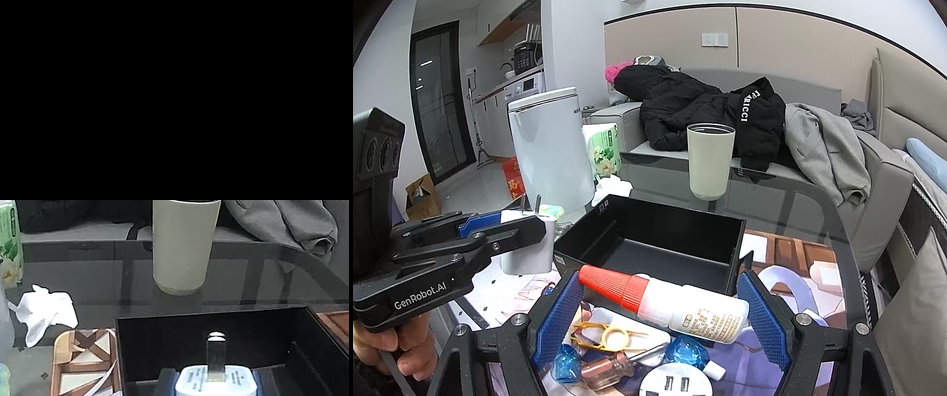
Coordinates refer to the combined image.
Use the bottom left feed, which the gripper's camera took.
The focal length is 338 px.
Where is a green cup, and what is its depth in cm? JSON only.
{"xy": [185, 239], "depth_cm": 40.0}
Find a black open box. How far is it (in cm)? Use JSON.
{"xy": [164, 351], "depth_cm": 28.1}
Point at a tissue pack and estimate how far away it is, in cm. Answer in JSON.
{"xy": [7, 239], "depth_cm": 35.6}
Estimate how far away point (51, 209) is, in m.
0.742
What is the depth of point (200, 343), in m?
0.288
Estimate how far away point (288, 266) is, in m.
0.575
